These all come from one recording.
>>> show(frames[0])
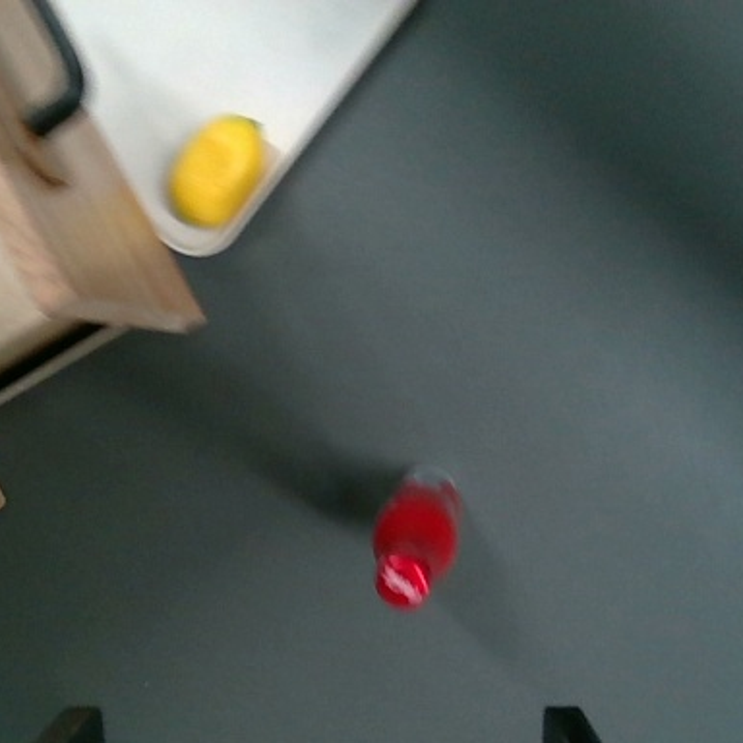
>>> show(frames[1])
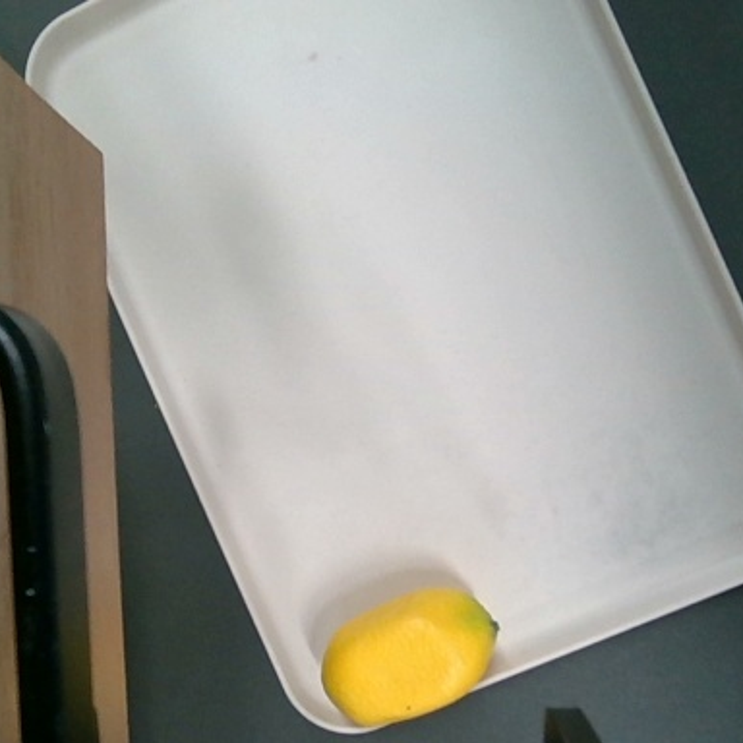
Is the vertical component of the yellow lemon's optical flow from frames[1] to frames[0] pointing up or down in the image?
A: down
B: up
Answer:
B
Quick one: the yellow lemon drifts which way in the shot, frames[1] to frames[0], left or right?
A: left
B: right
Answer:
A
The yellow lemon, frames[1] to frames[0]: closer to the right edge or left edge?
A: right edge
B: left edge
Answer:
B
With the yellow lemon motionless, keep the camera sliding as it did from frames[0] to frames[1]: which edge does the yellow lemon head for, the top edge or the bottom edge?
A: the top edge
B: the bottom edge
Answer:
B
